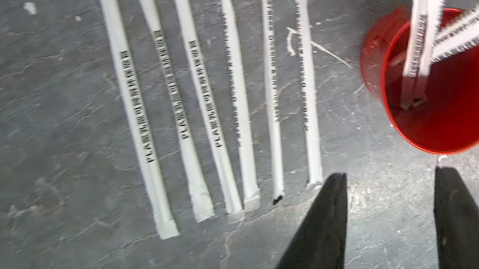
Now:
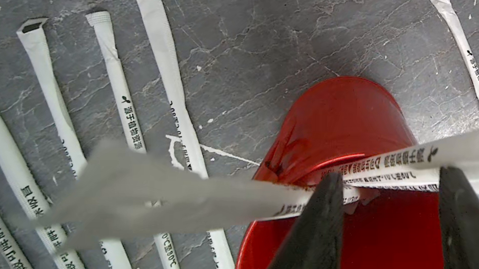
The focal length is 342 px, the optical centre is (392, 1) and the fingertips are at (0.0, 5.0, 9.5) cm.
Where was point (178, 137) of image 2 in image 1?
[296, 30]
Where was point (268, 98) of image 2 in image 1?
[358, 15]
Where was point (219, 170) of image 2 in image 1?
[318, 60]
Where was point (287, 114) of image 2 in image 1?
[370, 30]
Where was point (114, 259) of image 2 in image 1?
[239, 105]
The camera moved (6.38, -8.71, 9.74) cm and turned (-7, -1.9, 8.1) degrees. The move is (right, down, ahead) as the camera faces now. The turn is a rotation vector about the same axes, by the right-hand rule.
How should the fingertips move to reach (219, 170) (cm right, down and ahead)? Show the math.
Match in image 1: (318, 60)
Lens distortion: small
Without the rotation = (318, 60) rotated by (7, 1.9, -8.1) degrees = (337, 26)
Shift in y = 26 − 170 = -144 px
Pixels from centre = 26 − 1 = 25 px
Depth = (focal length × move down − pixels from centre × move ahead) ÷ shift = (342 × (-8.71) − 25 × 9.74) ÷ (-144) = (-2978.82 − 243.5) ÷ (-144) = -3222.32 ÷ (-144) = 22.4 cm
Right of the camera ≈ -11.3 cm
Down from the camera ≈ 10.4 cm
From the fingertips = (right, down, depth) − fingertips = (-11.3, 10.4, 22.4) − (0.0, 5.0, 9.5) = (-11.3, 5.4, 12.9) cm
If I closed now, would that point be between the fingertips? no
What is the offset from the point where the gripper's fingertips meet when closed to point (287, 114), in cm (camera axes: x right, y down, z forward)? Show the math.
Match in image 1: (370, 30)
Lens distortion: small
Without the rotation = (370, 30) rotated by (7, 1.9, -8.1) degrees = (383, -10)
Shift in y = -10 − 114 = -124 px
Pixels from centre = -10 − 1 = -11 px
Depth = (focal length × move down − pixels from centre × move ahead) ÷ shift = (342 × (-8.71) − (-11) × 9.74) ÷ (-124) = (-2978.82 − (-107.14)) ÷ (-124) = -2871.68 ÷ (-124) = 23.2 cm
Right of the camera ≈ -7.1 cm
Down from the camera ≈ 7.2 cm
From the fingertips = (right, down, depth) − fingertips = (-7.1, 7.2, 23.2) − (0.0, 5.0, 9.5) = (-7.1, 2.2, 13.7) cm
If I closed now, would that point be between the fingertips? no
